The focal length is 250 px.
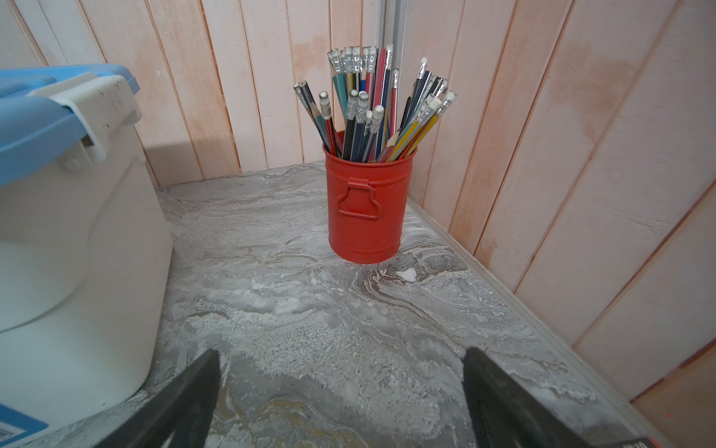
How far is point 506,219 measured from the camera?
0.302 metres

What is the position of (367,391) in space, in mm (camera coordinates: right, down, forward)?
(20, 120, 186)

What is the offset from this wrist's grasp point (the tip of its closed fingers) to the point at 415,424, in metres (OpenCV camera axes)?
(0.052, 0.080, 0.076)

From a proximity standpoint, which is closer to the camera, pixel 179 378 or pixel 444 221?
pixel 179 378

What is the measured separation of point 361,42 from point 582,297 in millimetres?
452

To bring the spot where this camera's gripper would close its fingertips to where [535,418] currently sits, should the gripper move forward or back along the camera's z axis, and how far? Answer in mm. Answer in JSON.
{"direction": "back", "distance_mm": 33}

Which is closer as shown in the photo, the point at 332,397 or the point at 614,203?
the point at 332,397

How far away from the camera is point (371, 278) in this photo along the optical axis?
0.269 meters

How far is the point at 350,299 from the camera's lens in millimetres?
249

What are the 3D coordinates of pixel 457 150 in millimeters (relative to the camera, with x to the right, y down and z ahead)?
(167, -92, 356)

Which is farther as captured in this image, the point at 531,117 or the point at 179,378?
the point at 531,117

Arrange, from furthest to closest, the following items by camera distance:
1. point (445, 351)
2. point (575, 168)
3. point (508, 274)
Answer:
1. point (508, 274)
2. point (575, 168)
3. point (445, 351)

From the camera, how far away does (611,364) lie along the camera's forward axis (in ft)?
0.747

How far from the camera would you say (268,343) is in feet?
0.709

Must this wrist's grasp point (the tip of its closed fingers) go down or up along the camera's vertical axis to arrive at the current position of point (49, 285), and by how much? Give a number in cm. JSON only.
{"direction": "up", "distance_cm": 2.2}

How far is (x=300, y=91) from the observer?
0.696 feet

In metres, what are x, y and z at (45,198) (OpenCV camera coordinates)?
(-0.136, -0.009, 0.116)

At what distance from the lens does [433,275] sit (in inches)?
10.65

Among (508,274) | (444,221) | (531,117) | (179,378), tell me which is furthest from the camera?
(444,221)

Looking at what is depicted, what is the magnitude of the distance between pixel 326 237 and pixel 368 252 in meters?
0.069

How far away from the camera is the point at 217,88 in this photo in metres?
0.401

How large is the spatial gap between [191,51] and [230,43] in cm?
5.6

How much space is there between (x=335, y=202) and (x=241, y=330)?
14.1 centimetres

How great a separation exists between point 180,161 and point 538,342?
1.734ft

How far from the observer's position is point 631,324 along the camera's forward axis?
0.211m

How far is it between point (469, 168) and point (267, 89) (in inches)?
13.40

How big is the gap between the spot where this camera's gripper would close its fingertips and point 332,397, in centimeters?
11.4
